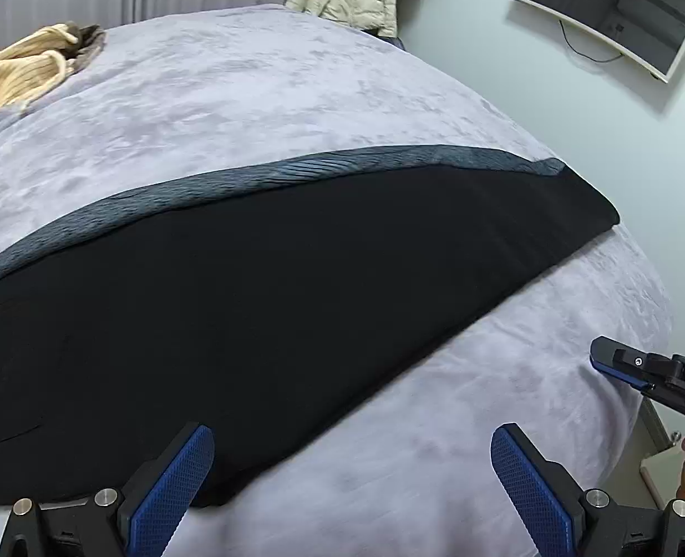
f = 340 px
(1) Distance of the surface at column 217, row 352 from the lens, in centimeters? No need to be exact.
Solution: 16cm.
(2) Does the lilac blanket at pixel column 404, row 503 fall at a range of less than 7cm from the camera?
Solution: nope
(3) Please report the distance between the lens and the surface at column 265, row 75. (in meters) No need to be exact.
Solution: 0.45m.
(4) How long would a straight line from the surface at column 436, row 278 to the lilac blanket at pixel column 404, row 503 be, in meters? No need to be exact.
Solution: Close to 0.14m.
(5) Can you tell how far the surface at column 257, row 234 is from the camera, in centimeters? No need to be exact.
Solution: Roughly 21cm.
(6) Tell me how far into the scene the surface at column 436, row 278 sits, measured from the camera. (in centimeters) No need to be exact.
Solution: I'd say 22cm.
